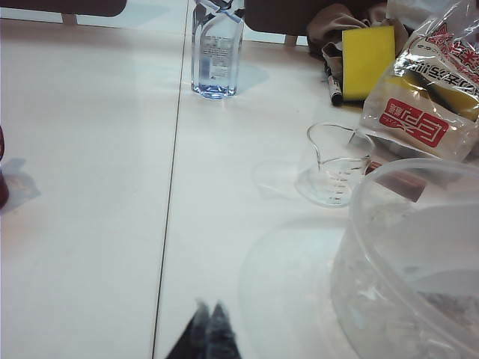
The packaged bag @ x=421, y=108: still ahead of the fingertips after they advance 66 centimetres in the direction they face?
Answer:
No.
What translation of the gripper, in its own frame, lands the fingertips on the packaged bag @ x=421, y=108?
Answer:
18.1 centimetres to the right, then 3.7 centimetres down, then 27.0 centimetres forward.
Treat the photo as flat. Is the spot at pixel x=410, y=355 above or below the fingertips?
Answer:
Below.
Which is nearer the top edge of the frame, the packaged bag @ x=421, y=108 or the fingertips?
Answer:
The packaged bag @ x=421, y=108.
